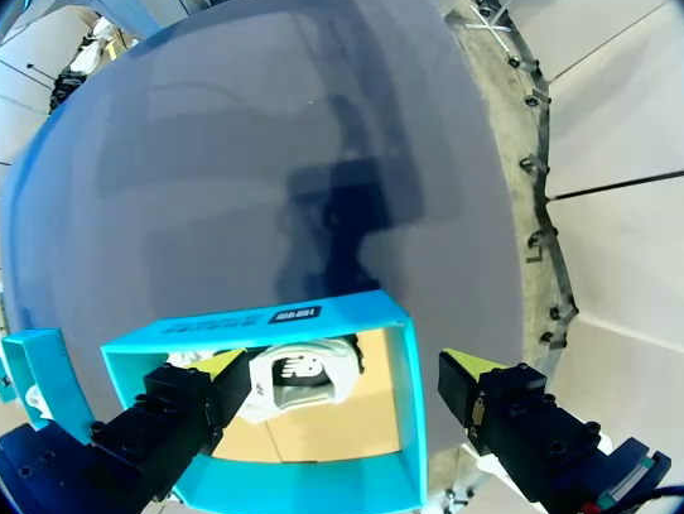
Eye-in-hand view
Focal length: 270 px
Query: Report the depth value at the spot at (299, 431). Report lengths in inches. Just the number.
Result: 14.3
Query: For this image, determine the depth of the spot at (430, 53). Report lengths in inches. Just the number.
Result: 13.7
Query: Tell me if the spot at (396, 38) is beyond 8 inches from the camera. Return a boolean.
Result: True
